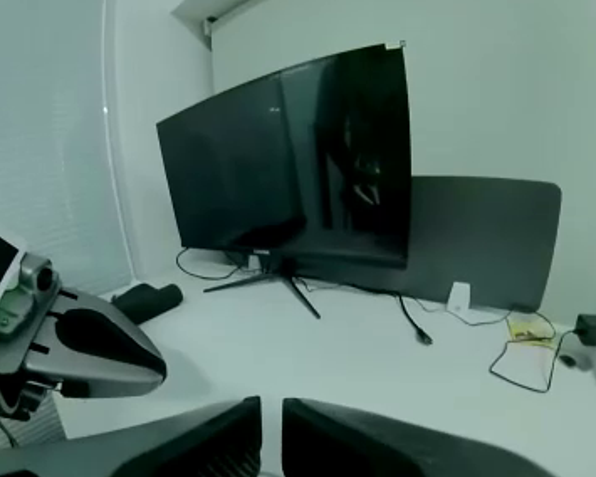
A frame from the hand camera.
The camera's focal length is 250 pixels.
Input: which is nearer, pixel (116,262) or pixel (430,167)
Output: Pixel (430,167).
Input: which is nearer, pixel (319,298) or pixel (351,229)
Output: Pixel (351,229).
Input: which is nearer, pixel (140,358) or pixel (433,227)
Output: Pixel (140,358).
